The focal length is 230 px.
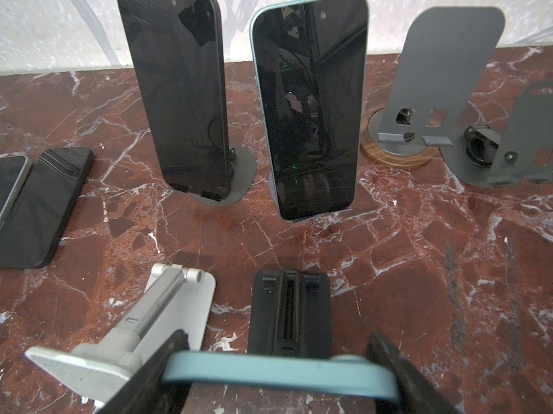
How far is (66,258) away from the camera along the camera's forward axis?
25.0 centimetres

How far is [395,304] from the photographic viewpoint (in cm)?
20.8

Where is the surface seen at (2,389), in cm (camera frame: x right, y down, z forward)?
(-24.0, 15.0, 20.0)

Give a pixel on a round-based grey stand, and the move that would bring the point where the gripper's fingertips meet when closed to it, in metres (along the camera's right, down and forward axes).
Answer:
(448, 64), offset (0.144, -0.162, 0.102)

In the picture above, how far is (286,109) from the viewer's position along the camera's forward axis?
0.159m

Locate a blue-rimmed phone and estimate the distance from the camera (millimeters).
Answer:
[314,111], 163 millimeters

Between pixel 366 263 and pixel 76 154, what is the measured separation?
370 mm

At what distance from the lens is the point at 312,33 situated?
138 millimetres

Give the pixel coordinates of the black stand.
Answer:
[289, 308]

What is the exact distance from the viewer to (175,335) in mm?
92

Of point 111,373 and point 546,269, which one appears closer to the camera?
point 111,373

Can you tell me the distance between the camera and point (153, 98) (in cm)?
18.4

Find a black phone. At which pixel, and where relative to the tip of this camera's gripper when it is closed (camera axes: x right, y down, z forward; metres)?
(177, 96), offset (-0.073, -0.130, 0.084)

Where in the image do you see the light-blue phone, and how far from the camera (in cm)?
(274, 373), 6.8 cm

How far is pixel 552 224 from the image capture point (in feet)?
0.751

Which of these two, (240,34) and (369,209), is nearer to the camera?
(369,209)

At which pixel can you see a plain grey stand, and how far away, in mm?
[543,129], 205 mm

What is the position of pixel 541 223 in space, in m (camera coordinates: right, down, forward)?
(0.259, 0.015, 0.230)

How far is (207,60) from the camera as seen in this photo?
157mm

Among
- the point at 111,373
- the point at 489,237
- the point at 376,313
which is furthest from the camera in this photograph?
the point at 489,237

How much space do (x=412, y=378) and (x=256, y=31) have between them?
0.163 metres

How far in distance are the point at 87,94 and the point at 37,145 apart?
10.2 centimetres

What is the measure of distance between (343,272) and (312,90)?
0.500 feet
